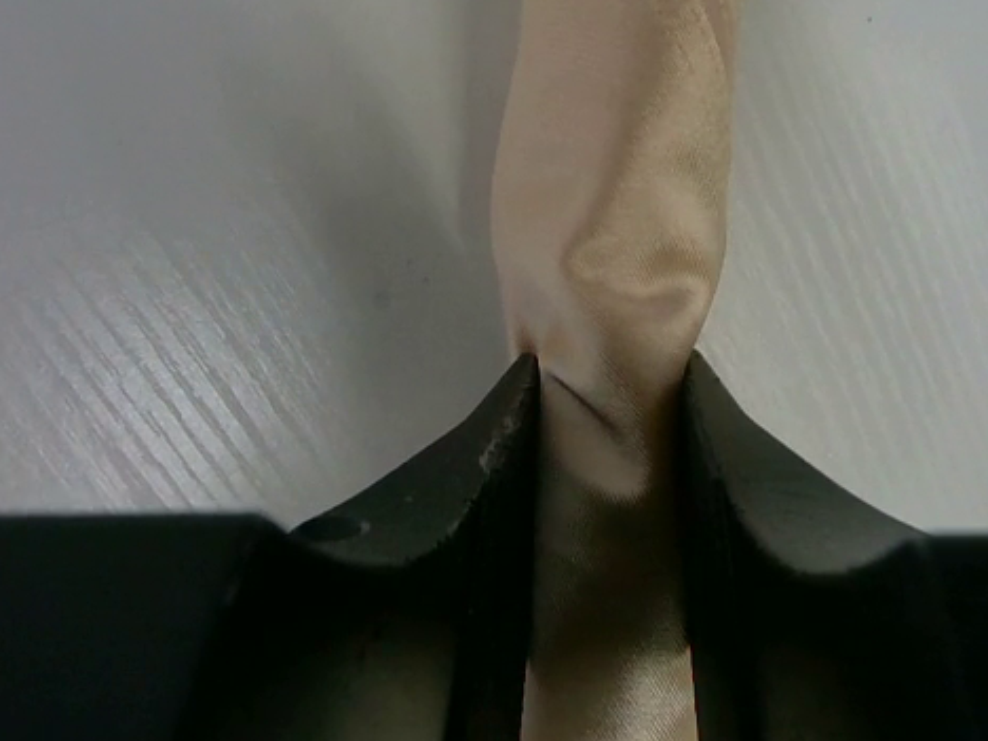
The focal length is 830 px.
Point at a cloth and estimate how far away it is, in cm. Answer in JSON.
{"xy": [613, 144], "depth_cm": 12.1}
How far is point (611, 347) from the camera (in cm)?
11.9
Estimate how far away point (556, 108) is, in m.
0.125
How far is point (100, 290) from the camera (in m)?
0.128
